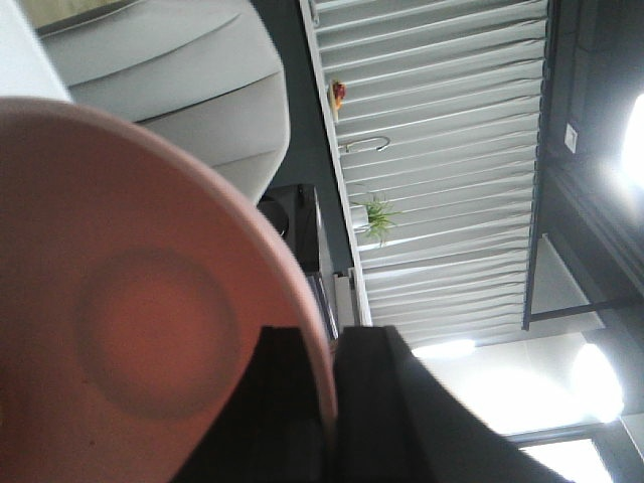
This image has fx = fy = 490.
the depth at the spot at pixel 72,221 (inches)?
5.8
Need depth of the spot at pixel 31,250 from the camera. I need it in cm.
15.2
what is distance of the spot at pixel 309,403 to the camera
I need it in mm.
89
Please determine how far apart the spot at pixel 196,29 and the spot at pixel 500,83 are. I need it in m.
3.222
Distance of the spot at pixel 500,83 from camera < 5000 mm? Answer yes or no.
Yes.
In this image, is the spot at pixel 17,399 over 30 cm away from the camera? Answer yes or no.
No.
